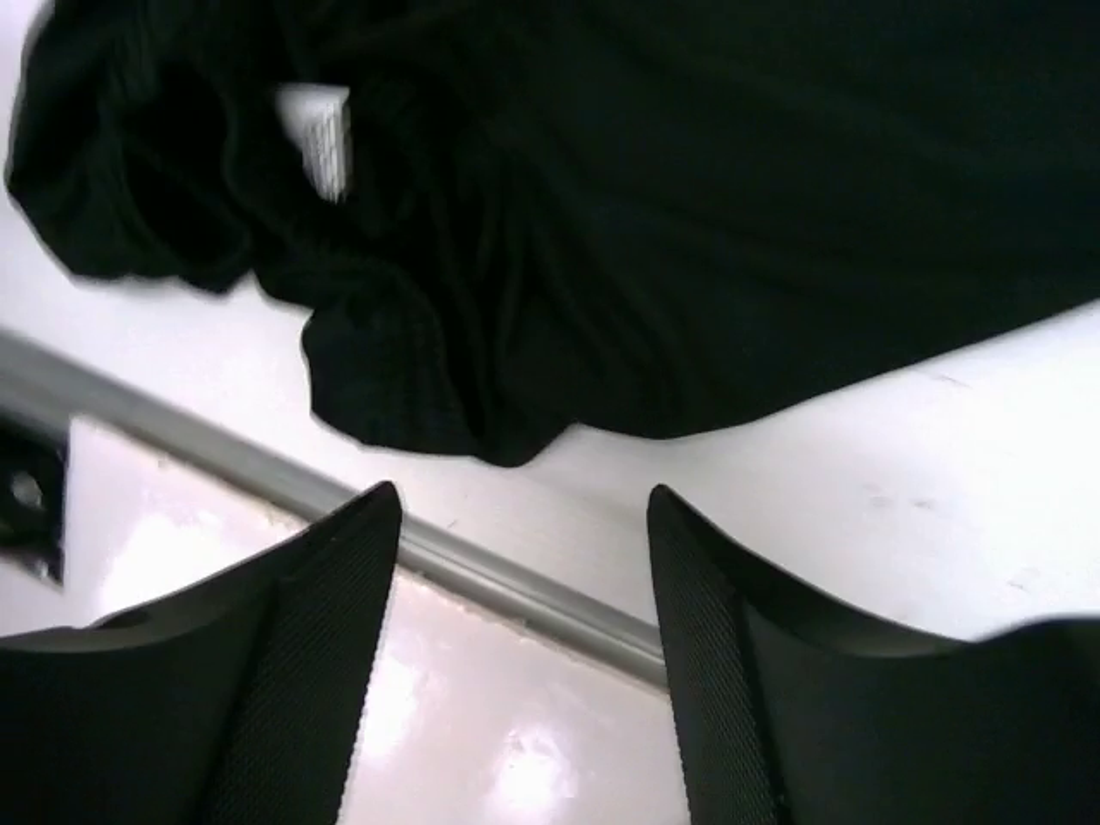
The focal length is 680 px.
Operator: Work out how far the small white label is from the camera's viewpoint. (Unit: millimeters) Reply in plain English.
Robot: Measured from the camera, the small white label is 270 millimetres away.
Operator: Tell me how long the small white label is, end to end. (Unit: millimeters) Reply in plain English.
Robot: The overall length of the small white label works out to 41 millimetres.
